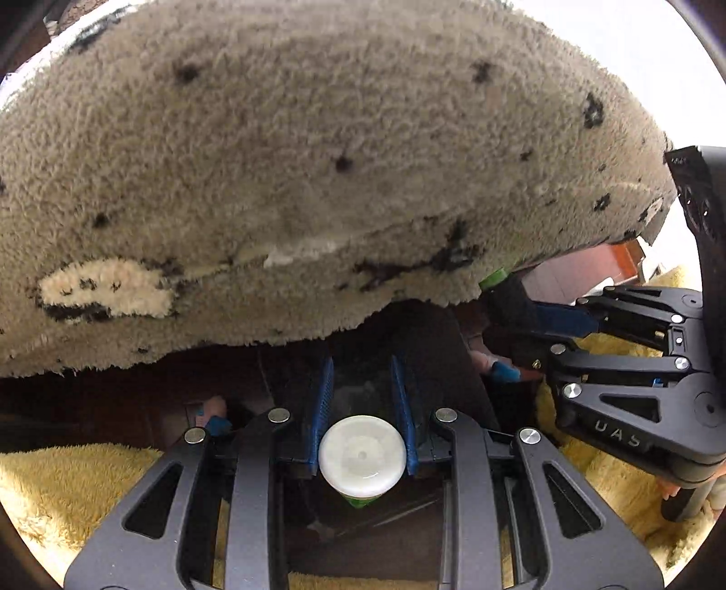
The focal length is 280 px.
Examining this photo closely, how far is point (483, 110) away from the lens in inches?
3.40

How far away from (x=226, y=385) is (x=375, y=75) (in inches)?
19.72

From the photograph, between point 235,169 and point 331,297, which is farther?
point 331,297

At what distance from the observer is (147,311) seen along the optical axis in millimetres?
121

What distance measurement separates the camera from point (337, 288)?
0.544ft

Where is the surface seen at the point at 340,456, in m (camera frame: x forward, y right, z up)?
(0.071, -0.007, -0.048)

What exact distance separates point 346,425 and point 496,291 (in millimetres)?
104

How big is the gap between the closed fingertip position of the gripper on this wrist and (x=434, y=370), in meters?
0.152

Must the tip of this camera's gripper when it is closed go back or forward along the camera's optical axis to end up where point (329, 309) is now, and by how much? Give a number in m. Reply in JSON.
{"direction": "forward", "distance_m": 0.053}

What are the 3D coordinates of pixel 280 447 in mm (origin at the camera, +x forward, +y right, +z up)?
(67, -24, -44)

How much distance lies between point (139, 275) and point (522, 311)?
0.195m

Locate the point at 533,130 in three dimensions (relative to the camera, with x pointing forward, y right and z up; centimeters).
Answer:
(10.0, 8.2, 7.8)

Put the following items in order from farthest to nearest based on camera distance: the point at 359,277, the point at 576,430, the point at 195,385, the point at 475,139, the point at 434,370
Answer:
the point at 195,385 > the point at 434,370 > the point at 359,277 > the point at 475,139 > the point at 576,430

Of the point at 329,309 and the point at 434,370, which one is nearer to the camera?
the point at 329,309

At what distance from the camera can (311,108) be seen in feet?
0.238

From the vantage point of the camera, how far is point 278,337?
0.193 metres

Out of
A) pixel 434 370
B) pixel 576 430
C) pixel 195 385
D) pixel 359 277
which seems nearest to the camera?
pixel 576 430

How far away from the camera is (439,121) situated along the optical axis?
0.287 ft

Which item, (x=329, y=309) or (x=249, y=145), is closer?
(x=249, y=145)

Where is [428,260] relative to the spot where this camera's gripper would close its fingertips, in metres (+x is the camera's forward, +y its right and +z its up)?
(0.040, 0.040, 0.055)

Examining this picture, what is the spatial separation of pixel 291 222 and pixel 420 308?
0.640ft

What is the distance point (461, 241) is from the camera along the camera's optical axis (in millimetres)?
163

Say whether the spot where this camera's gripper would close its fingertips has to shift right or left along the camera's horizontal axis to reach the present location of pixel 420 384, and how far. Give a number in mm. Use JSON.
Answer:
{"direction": "right", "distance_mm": 21}

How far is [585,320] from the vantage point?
0.118 m

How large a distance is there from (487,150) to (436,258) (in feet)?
0.259

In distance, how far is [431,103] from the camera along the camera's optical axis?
0.080 metres

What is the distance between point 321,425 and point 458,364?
21.4 centimetres
